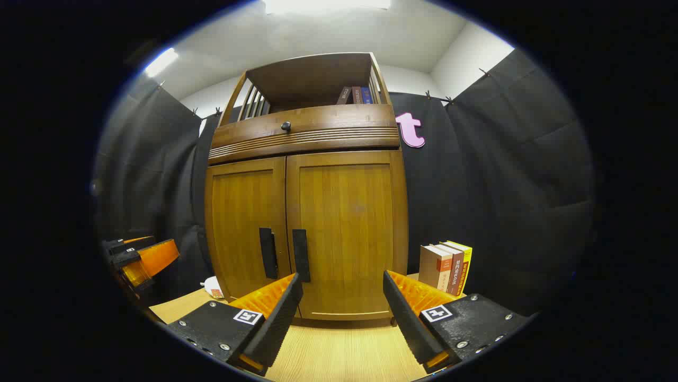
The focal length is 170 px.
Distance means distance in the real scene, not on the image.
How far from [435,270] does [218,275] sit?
28.48 inches

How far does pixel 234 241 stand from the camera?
0.405m

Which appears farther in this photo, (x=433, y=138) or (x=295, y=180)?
(x=433, y=138)

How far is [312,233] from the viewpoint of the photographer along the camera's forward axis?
392 millimetres

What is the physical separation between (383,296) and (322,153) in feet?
1.498

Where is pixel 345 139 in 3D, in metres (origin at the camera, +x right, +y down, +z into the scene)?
(0.013, -0.156, 0.402)

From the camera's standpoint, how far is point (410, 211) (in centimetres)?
93.2

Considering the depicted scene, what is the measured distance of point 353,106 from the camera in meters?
0.417

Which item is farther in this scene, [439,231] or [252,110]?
[439,231]

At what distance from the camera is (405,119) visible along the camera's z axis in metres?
0.986

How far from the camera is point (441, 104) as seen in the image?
39.20 inches

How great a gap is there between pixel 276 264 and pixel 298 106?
0.926m

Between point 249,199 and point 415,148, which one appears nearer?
point 249,199

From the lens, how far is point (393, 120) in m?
0.401

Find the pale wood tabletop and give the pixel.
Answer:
(339, 355)

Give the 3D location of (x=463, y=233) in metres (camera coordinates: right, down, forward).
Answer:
(0.789, 0.276, 0.849)

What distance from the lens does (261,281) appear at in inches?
15.34

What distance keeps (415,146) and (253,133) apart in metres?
0.924
